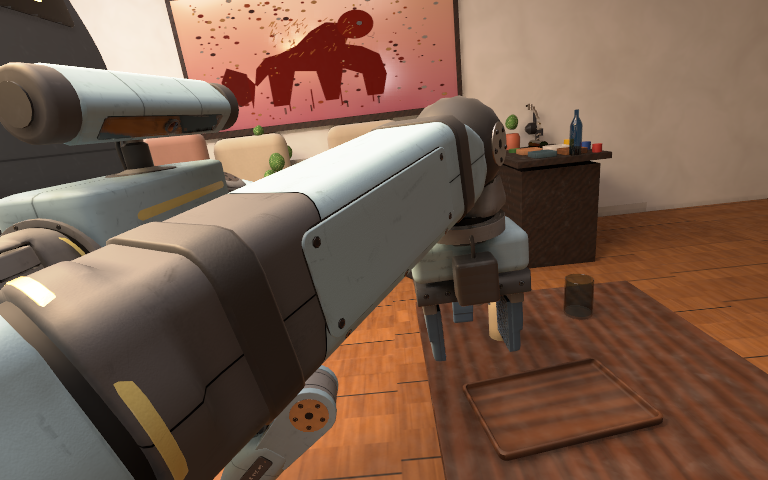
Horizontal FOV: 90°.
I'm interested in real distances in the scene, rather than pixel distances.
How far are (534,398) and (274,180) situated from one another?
3.010ft

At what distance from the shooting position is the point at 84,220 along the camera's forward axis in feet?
1.47

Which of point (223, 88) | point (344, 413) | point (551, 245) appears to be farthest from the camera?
point (551, 245)

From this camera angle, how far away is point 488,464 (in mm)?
745

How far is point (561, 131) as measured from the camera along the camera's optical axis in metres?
3.35

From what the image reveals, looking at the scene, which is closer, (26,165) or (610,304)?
(26,165)

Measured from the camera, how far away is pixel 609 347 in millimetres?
1047

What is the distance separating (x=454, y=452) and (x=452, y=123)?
0.76m

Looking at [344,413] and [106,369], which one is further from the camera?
[344,413]

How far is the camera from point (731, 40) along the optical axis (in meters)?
3.13

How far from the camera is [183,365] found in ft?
0.31

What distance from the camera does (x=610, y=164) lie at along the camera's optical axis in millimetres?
3431

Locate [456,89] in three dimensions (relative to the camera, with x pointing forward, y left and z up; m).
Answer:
(3.205, -0.608, 1.262)

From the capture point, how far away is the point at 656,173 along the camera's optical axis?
345.6 cm

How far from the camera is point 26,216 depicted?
443mm

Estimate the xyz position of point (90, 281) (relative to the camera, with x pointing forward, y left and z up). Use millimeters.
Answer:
(95, 73, -10)

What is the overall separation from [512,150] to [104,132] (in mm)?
2764

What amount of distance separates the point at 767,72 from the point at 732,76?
287 millimetres

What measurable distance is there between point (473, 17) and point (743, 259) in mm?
2546

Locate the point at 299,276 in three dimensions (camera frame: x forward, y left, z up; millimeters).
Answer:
(129, 29, -12)

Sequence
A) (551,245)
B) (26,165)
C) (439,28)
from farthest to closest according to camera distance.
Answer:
1. (439,28)
2. (551,245)
3. (26,165)

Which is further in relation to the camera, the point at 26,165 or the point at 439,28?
the point at 439,28

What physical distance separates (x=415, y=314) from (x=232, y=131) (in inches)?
90.99
